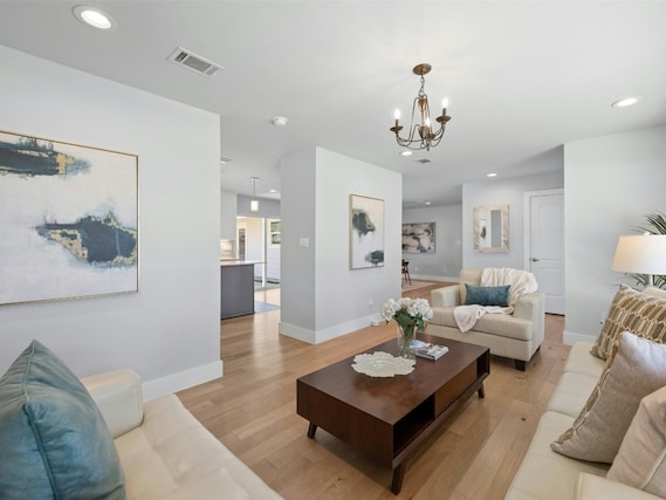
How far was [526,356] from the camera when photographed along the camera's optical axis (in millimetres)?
2862

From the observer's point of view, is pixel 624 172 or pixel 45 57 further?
pixel 624 172

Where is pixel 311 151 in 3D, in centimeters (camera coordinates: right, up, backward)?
(-26, 122, -384)

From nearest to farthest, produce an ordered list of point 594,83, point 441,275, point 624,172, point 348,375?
point 348,375 → point 594,83 → point 624,172 → point 441,275

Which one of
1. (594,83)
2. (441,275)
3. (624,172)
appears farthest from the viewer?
(441,275)

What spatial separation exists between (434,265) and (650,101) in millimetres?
7488

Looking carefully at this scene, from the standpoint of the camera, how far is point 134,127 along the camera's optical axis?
2.37m

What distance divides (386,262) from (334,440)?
10.7 feet

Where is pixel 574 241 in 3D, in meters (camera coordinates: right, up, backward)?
(2.85, 0.10, -3.59)

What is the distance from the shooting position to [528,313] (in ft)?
9.79

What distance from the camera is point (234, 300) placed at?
5156 mm

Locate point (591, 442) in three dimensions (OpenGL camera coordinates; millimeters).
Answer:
(872, -647, -1025)

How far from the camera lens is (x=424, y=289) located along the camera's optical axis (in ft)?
26.0

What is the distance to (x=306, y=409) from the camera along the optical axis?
182cm

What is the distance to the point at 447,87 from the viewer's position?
7.58 ft

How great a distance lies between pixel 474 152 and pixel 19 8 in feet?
13.9

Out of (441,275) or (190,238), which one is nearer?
(190,238)

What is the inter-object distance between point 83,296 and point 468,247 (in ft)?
19.9

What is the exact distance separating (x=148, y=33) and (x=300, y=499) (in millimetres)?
2633

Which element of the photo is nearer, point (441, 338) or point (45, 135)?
point (45, 135)

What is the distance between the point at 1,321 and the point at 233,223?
18.0ft

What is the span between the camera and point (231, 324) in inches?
184

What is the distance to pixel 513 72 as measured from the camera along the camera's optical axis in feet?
6.97
